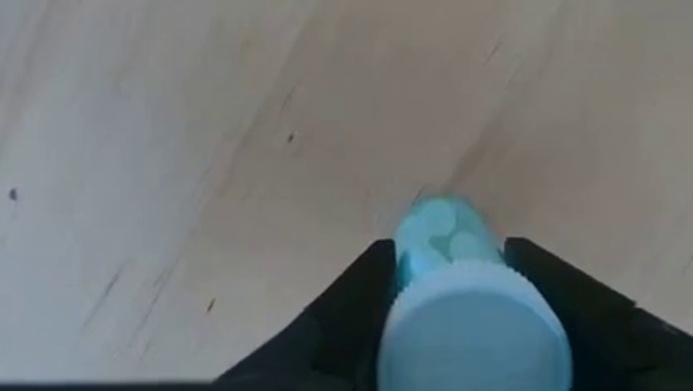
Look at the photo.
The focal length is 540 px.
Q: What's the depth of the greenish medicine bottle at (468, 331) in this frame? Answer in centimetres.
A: 6.8
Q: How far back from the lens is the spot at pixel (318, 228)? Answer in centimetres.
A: 13.0
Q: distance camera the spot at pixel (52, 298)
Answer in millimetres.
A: 140
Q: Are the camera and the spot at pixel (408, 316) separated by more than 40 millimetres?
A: Yes
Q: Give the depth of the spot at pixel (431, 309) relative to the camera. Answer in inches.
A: 2.7
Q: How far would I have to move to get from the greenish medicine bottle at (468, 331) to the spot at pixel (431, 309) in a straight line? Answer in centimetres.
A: 0.5
